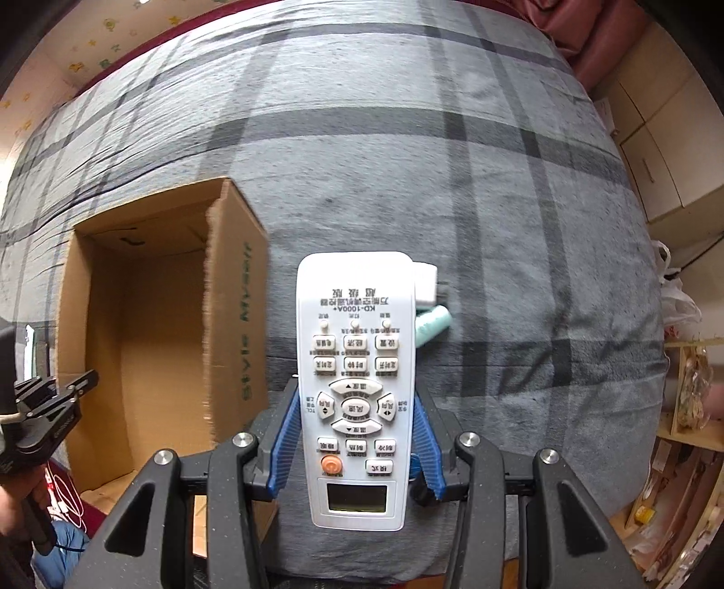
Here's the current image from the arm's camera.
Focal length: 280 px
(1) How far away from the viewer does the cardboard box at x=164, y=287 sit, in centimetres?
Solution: 27.3 centimetres
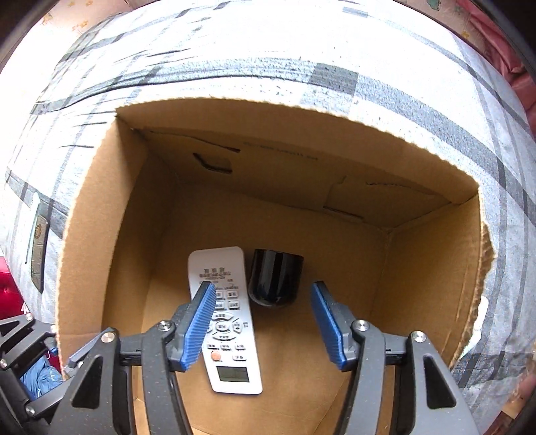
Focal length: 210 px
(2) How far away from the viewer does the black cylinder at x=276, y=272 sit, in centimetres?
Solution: 13.9 centimetres
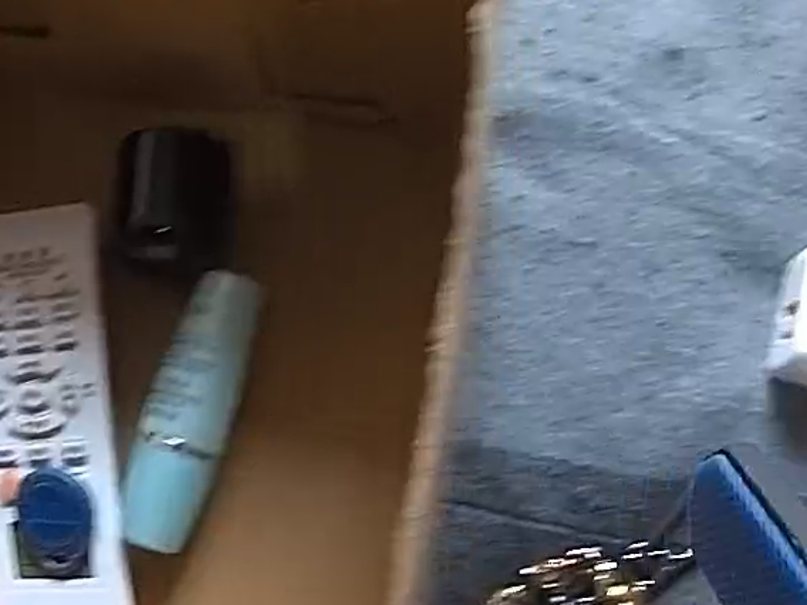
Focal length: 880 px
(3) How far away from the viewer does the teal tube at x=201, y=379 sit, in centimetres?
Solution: 25.2 centimetres
